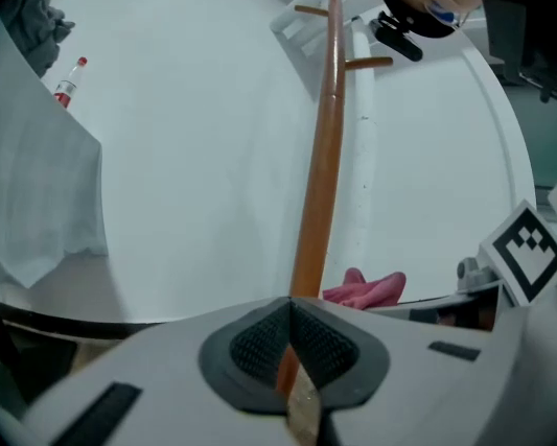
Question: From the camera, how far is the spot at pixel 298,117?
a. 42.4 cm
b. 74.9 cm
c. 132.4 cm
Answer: b.

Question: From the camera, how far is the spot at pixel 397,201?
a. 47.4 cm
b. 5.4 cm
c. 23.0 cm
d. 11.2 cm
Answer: a.

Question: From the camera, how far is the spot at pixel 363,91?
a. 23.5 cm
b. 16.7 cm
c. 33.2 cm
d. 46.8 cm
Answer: d.

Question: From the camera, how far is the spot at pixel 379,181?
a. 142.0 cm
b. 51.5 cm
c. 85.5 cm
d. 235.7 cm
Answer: b.

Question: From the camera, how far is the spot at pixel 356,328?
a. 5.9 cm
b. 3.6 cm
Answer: a.

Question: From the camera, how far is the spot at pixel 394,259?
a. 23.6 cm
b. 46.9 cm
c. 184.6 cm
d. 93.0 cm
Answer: b.

